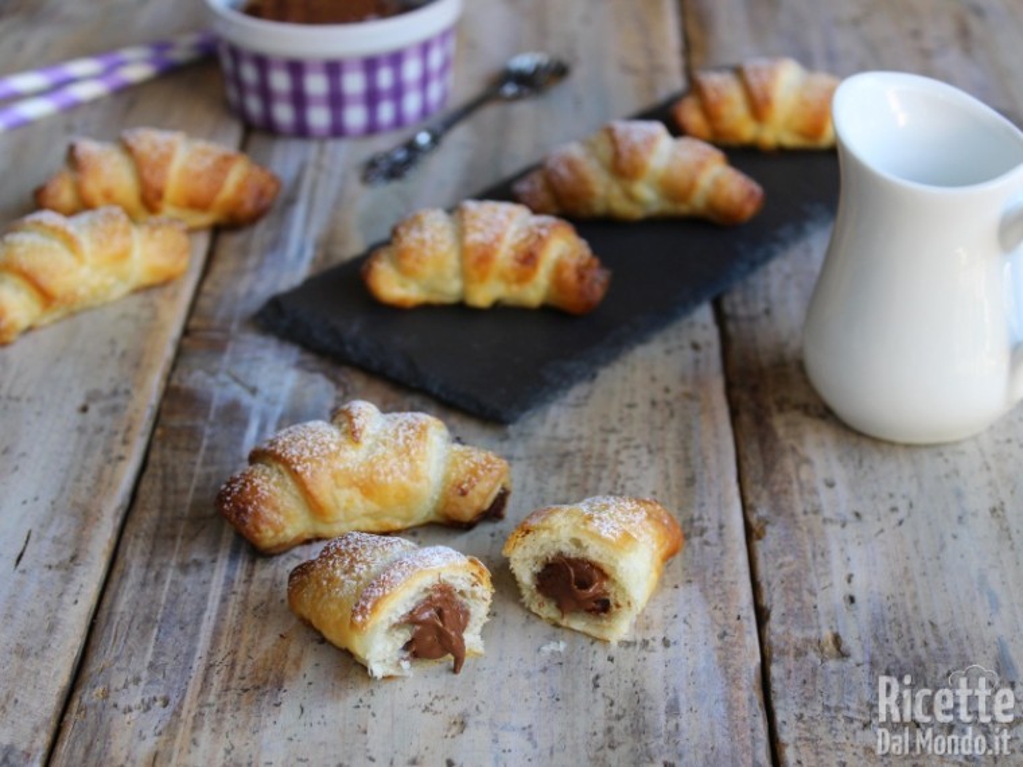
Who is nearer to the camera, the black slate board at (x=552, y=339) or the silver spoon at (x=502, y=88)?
the black slate board
